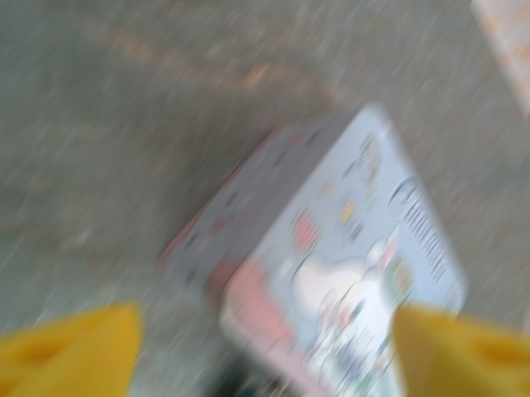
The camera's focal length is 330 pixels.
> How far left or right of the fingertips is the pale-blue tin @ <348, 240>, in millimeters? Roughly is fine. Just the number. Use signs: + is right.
40
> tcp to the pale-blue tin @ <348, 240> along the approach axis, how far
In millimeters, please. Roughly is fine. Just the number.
64
